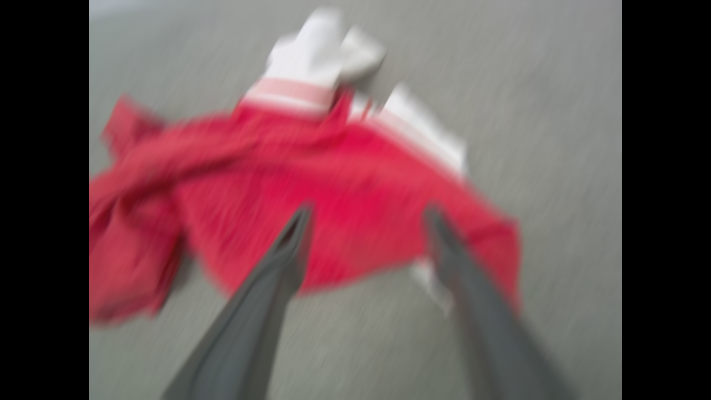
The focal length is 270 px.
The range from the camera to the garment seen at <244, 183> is 0.174 m.
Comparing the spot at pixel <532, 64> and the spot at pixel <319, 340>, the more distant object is the spot at pixel <532, 64>.
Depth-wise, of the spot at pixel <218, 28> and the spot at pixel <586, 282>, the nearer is the spot at pixel <586, 282>.
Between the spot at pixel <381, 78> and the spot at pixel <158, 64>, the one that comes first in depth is the spot at pixel <381, 78>.
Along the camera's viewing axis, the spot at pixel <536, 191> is 0.169 m out.
